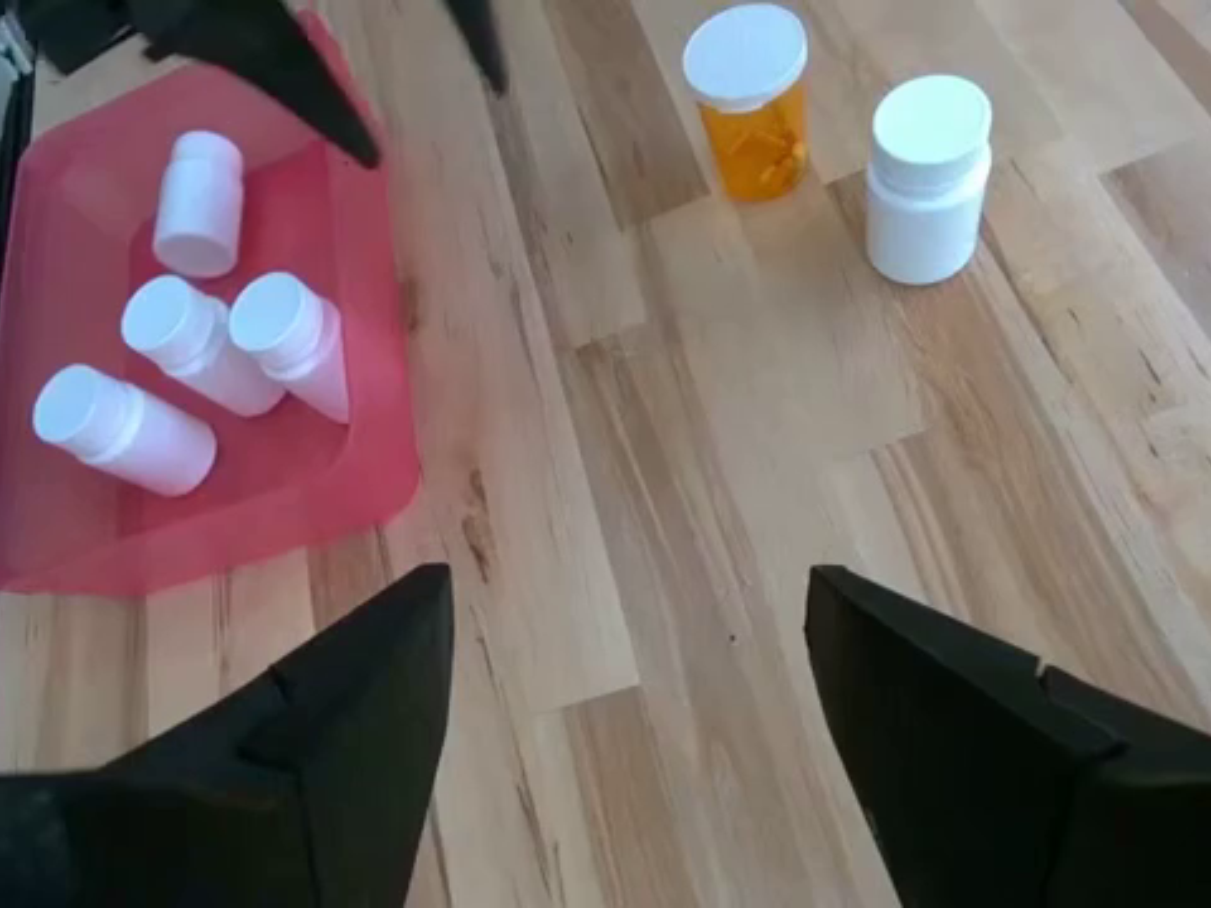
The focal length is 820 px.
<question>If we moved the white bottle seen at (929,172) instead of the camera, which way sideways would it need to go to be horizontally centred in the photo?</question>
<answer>left</answer>
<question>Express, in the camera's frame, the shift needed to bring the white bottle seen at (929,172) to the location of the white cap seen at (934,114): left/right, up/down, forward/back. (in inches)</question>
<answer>right: 0.1 inches, up: 0.8 inches, forward: 0.1 inches</answer>
